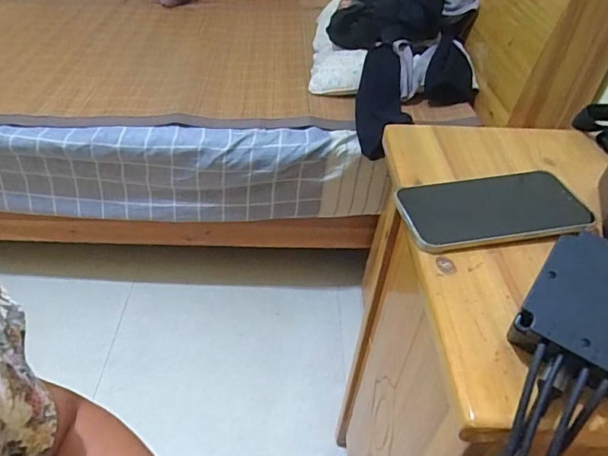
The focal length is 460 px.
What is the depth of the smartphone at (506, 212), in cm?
41.9
